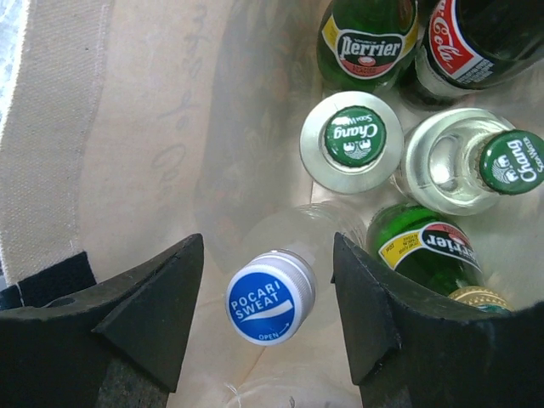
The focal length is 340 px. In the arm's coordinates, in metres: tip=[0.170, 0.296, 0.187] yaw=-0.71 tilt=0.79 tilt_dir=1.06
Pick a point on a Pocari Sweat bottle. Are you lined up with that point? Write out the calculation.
Pocari Sweat bottle: pixel (273, 293)
Going straight down, the gripper lands at: (266, 243)
Gap right in the image ≈ 0.011 m
Gap up in the image ≈ -0.011 m
Image right, in the arm's axes = (cos(yaw), sin(yaw)) = (cos(-0.71), sin(-0.71)) = (0.758, -0.652)
Image up, in the arm's axes = (-sin(yaw), cos(yaw)) = (0.652, 0.758)
Move = gap right · image right + gap up · image up = 0.011 · (0.758, -0.652) + (-0.011) · (0.652, 0.758) = (0.001, -0.016) m
New position = tip + move = (0.170, 0.296) + (0.001, -0.016) = (0.171, 0.280) m
Distance to move = √(0.001² + (-0.016)²) = 0.016 m
Lined up (within 0.02 m)? 0.016 < 0.02, so yes
